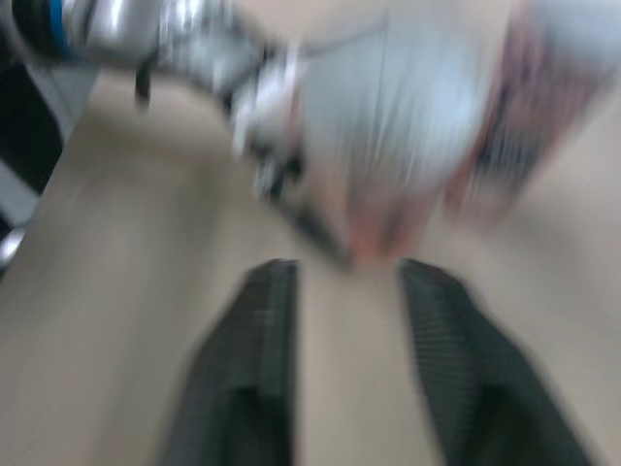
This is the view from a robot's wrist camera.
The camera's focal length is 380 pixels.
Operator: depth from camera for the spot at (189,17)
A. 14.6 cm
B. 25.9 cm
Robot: B
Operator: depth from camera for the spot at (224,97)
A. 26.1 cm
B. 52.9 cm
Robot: A
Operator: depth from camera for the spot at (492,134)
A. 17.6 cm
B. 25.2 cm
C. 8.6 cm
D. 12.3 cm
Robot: B
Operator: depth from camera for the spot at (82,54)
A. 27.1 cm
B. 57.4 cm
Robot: A
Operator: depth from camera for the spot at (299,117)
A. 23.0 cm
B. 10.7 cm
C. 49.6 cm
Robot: A
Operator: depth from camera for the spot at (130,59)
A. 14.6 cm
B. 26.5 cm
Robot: B
